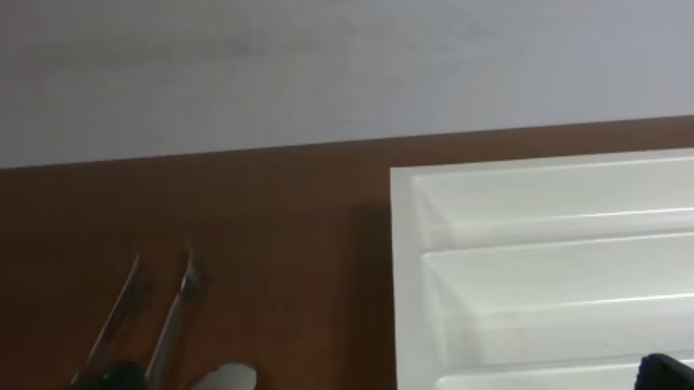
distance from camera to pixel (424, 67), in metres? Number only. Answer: 0.591
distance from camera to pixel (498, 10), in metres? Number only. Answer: 0.557
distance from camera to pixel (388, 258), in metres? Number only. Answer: 0.415
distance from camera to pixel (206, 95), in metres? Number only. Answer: 0.622
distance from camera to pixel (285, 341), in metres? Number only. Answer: 0.348
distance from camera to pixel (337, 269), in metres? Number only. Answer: 0.412
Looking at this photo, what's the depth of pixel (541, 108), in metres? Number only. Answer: 0.602
